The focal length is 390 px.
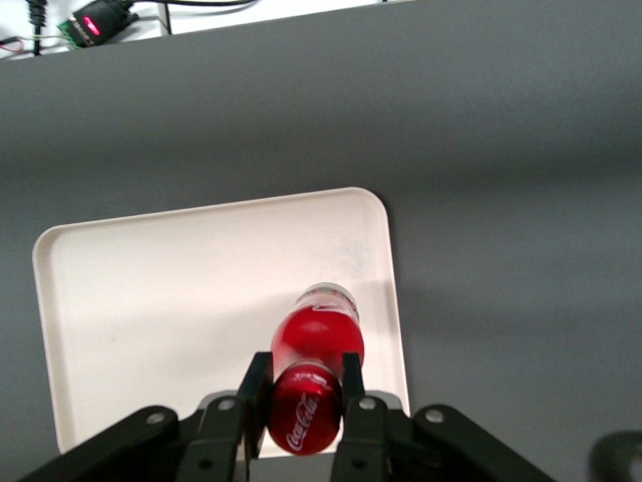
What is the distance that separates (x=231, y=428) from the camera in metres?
0.103

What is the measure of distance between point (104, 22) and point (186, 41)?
0.383 feet

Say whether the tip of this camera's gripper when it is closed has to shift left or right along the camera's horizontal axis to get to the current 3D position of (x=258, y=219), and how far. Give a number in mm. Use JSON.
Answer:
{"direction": "left", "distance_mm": 60}

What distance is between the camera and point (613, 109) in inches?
14.86

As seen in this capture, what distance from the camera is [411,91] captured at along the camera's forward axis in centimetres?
38.8

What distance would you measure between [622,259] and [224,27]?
0.468 m

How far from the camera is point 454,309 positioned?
1.286ft

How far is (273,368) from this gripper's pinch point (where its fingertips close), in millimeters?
13

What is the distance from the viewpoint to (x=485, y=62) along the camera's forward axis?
383mm

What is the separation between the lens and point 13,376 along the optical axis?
42.2 centimetres

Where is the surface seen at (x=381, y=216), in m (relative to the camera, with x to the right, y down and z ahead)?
(0.056, -0.025, 0.388)

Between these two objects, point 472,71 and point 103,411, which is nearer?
point 472,71

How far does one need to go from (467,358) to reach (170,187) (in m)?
0.356

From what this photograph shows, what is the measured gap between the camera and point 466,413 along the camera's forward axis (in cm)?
39.4

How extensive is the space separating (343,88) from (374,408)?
13.77 inches

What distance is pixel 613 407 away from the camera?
15.17 inches

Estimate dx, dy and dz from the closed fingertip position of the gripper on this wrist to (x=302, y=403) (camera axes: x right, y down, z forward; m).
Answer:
(0.002, 0.001, -0.025)

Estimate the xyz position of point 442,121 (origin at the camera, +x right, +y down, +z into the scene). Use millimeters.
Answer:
(118, -121, 387)

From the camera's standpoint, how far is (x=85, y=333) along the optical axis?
416 millimetres

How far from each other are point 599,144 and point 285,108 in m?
0.315

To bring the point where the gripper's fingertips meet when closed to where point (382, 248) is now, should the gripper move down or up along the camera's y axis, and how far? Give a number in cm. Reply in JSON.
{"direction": "up", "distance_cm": 4.6}

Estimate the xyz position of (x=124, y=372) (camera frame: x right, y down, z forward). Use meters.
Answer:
(-0.217, 0.141, 0.414)

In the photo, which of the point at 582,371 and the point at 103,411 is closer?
the point at 582,371

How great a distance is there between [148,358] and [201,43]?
33.8 centimetres
